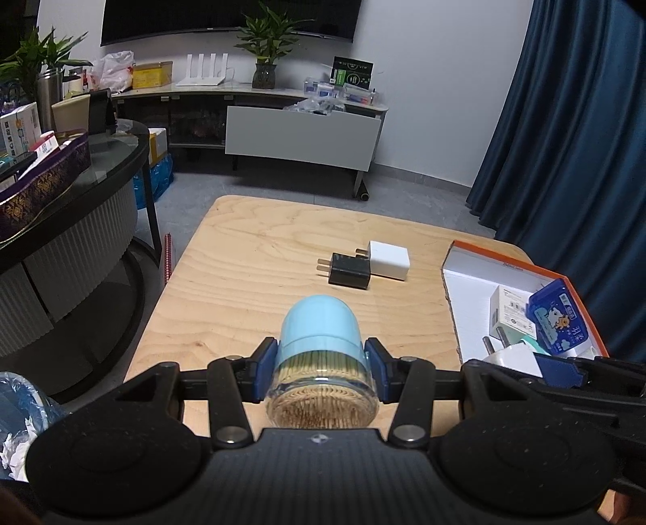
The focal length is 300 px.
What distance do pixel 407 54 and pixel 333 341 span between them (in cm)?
159.7

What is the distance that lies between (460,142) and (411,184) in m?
0.39

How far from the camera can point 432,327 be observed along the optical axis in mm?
306

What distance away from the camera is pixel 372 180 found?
61.14 inches

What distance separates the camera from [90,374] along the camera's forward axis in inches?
19.02

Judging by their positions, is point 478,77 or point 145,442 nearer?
point 145,442

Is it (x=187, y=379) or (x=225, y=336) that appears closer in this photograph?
(x=187, y=379)

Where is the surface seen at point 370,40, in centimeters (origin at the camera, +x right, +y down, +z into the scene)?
(23.4, -115.2, 113.3)

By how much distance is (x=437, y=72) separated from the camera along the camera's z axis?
47.77 inches

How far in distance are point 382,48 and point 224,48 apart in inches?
30.53

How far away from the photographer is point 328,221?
0.43m

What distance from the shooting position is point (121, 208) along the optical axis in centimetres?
47.5

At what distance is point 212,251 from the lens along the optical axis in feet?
1.11

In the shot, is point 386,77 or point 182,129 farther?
point 386,77

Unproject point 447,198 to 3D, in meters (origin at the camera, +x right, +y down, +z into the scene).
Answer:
(0.724, -0.457, 1.617)

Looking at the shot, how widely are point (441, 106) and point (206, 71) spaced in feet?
4.01

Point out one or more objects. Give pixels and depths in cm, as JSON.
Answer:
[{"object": "wooden table", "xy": [250, 283], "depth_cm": 31.0}, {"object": "black adapter", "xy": [349, 269], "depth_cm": 32.3}, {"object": "toothpick jar", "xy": [321, 355], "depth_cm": 11.8}, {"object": "white adapter", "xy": [389, 261], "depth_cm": 34.2}]

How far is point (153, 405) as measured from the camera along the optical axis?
6.6cm
